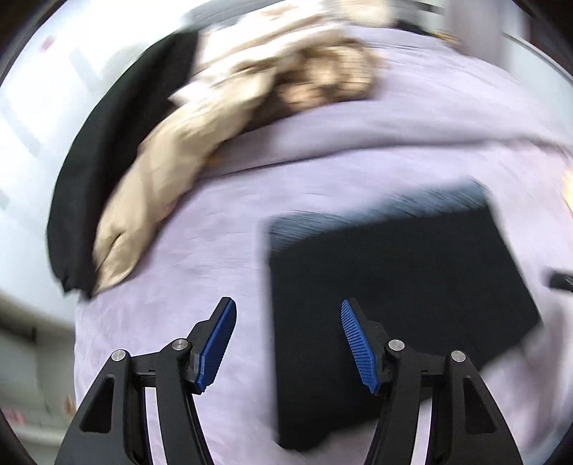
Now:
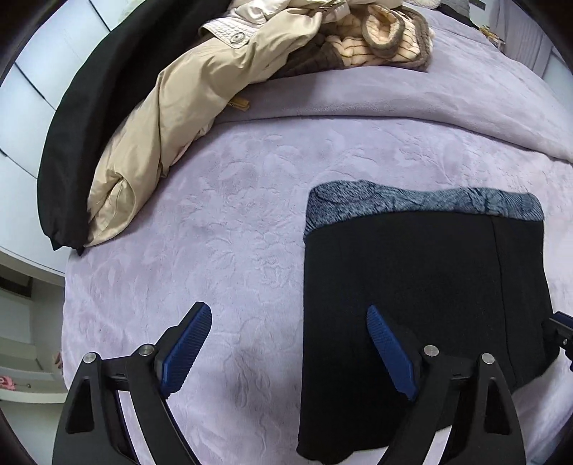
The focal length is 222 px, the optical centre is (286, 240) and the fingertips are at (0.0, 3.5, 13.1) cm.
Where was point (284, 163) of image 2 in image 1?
[253, 209]
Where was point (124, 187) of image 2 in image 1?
[125, 241]
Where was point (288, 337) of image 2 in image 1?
[264, 350]
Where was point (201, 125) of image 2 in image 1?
[184, 184]
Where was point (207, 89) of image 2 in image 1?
[184, 154]
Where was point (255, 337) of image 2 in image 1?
[240, 352]
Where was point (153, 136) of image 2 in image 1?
[145, 197]
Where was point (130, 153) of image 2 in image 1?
[127, 212]
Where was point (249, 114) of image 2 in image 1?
[222, 170]
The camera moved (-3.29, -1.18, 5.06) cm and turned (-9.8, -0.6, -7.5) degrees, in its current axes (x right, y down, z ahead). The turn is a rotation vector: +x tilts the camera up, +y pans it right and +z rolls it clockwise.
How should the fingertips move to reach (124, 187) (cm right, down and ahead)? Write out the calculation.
In image 1: (125, 241)
Lens distortion: too large to triangulate
Estimated depth ~ 20.6 cm
Right of the camera ~ -19.3 cm
Down from the camera ~ -6.3 cm
Offset = (right, down, depth) - fingertips = (-19.3, -6.3, 20.6) - (0.0, 3.5, 13.1) = (-19.3, -9.8, 7.5) cm
Between the fingers? no
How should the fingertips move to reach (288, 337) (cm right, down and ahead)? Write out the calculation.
In image 1: (264, 350)
Lens distortion: too large to triangulate
Estimated depth ~ 18.5 cm
Right of the camera ~ 0.2 cm
Down from the camera ~ 8.7 cm
Offset = (right, down, depth) - fingertips = (0.2, 8.7, 18.5) - (0.0, 3.5, 13.1) = (0.2, 5.2, 5.4) cm
Between the fingers? no
